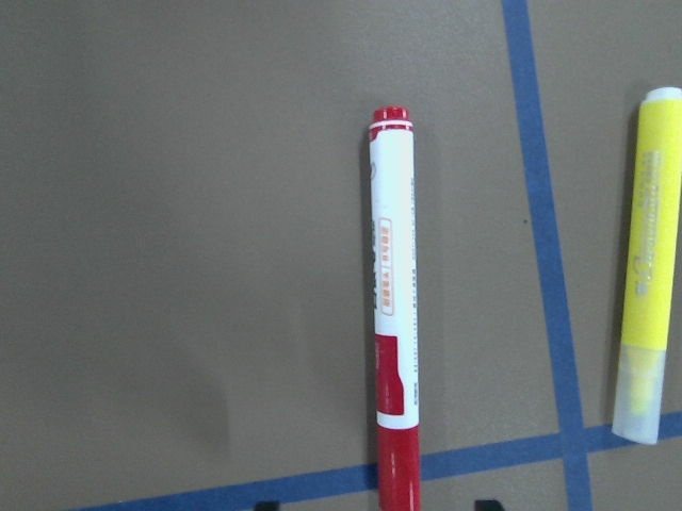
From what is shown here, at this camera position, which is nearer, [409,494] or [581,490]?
[409,494]

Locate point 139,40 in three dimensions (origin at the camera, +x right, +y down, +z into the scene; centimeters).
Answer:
(-7.2, -7.8, 17.7)

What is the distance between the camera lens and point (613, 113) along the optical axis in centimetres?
19.0

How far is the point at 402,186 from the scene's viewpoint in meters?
0.169

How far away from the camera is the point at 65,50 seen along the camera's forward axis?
175mm

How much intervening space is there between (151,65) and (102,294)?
8.4 cm

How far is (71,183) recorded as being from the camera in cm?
17.6

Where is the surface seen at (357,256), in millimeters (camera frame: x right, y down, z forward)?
(6, -1, 184)

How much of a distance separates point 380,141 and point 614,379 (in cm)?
12.9

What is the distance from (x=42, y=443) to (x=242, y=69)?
15.3 centimetres

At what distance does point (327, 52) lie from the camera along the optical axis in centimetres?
18.2

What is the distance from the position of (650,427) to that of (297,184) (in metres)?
0.157

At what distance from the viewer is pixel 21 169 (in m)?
0.174

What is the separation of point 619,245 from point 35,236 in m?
0.216

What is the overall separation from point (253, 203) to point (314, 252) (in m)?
0.029

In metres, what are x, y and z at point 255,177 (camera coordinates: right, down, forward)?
(-0.031, -0.029, 0.181)

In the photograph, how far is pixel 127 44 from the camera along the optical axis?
0.177 metres

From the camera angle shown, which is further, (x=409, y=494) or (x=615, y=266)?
(x=615, y=266)

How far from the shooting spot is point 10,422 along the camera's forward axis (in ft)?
0.574

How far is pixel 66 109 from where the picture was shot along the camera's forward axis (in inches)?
6.91
